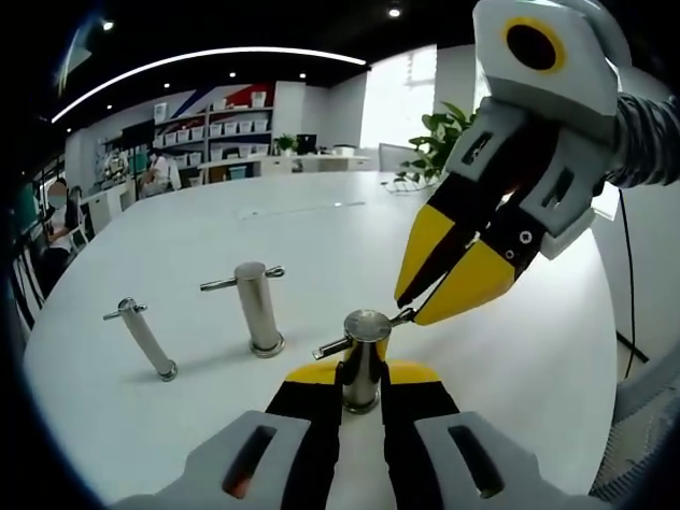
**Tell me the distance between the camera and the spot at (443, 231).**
9.1 cm

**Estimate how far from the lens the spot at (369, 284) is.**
22.9 cm

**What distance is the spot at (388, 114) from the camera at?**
335.1 cm

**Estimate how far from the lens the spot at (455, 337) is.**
16.2 cm

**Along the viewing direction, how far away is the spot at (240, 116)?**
413.2 cm

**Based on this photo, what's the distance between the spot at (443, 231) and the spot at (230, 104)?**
595.0 cm

